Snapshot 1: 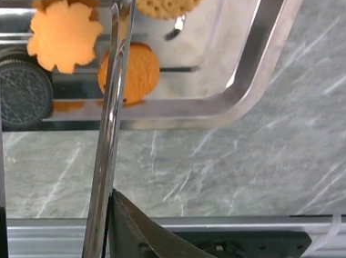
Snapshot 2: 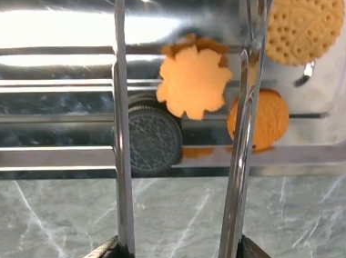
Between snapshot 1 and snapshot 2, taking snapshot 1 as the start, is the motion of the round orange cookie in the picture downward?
yes
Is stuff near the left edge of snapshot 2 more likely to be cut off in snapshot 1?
yes
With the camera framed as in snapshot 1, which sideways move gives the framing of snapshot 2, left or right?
left
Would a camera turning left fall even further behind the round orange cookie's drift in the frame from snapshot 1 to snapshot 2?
yes
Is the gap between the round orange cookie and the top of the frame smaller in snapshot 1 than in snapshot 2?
yes
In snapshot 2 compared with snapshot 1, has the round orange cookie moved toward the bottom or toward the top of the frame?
toward the bottom
